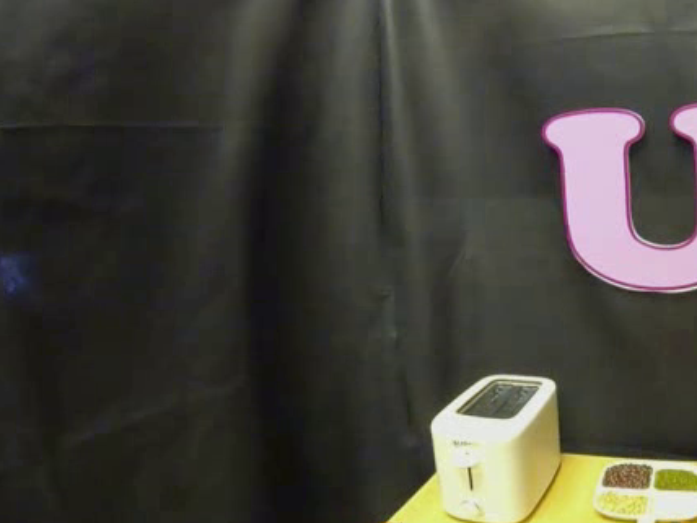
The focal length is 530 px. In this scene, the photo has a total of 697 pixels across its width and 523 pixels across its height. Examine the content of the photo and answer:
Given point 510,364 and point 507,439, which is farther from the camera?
point 510,364

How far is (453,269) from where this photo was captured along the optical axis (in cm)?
83.1

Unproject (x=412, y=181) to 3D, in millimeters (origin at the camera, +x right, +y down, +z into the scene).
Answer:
(104, -153, 870)

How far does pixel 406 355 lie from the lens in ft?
2.931

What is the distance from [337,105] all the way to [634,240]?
532 millimetres

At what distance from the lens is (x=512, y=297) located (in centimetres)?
76.8

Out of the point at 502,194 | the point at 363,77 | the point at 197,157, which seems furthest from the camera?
the point at 363,77

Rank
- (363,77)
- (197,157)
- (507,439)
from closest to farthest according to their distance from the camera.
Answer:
(507,439)
(197,157)
(363,77)

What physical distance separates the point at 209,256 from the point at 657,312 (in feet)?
2.013

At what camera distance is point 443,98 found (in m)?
0.830

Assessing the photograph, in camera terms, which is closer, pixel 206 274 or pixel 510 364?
pixel 206 274

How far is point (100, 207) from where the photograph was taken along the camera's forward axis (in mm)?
549

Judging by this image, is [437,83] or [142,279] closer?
[142,279]

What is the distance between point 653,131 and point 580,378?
1.426ft

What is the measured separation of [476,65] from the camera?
78.5 centimetres

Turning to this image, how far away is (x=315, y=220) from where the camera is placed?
81.7 cm

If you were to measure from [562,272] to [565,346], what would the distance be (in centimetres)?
12.9

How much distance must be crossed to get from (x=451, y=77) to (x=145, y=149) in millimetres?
509

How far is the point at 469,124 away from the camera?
797mm

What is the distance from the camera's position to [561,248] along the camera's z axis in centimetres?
71.0

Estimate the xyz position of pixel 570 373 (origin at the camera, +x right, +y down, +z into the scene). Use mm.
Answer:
(331, 196, 718)

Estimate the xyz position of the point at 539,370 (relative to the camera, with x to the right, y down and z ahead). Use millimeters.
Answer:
(292, 194, 751)

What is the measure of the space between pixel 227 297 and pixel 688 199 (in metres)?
0.630
